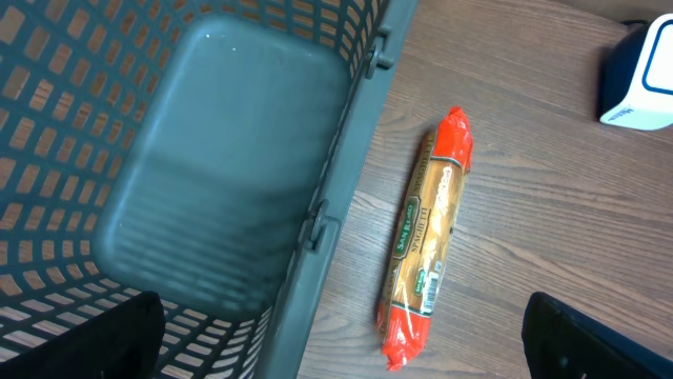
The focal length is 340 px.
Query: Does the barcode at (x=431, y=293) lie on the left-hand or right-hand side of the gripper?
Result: right
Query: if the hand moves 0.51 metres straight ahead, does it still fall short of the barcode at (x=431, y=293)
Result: No.
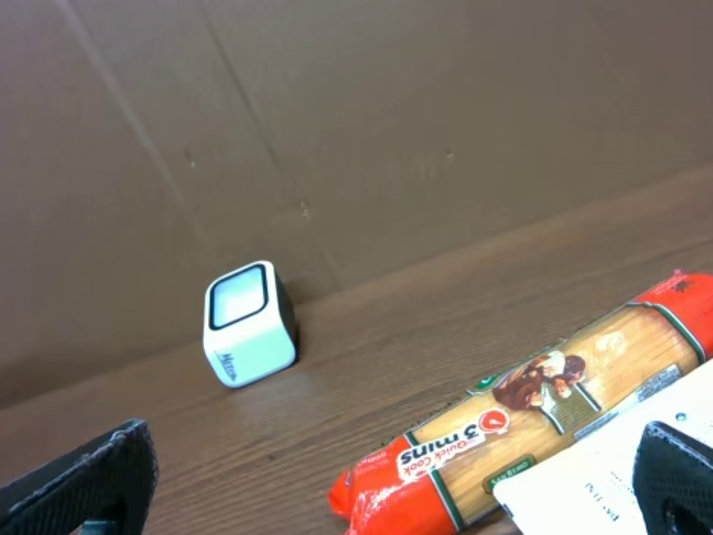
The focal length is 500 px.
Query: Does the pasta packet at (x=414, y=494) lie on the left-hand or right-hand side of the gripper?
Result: right
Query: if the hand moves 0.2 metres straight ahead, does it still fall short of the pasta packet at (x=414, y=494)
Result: No.
